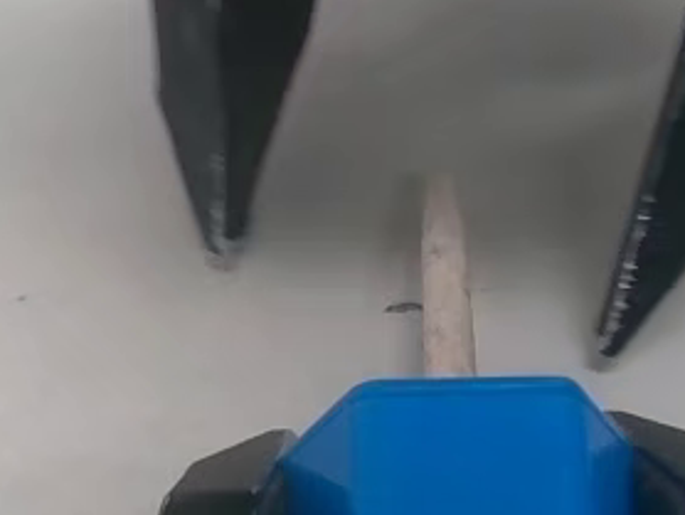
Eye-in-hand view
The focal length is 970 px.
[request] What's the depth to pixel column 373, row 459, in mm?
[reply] 76 millimetres from the camera.
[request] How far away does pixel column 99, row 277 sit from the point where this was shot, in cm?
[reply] Maybe 11.4 centimetres.
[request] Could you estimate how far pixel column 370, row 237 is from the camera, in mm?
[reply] Approximately 114 millimetres.
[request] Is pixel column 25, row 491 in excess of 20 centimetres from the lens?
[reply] No
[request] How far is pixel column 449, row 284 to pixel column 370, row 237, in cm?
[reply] About 1.3 centimetres, straight-line.
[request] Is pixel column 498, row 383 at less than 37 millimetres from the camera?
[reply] No
